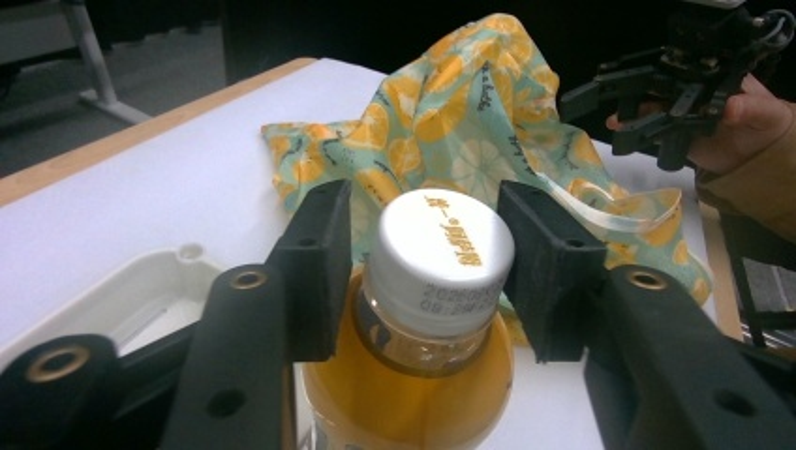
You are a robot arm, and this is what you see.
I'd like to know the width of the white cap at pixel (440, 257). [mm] Around 29 millimeters, I'd say.
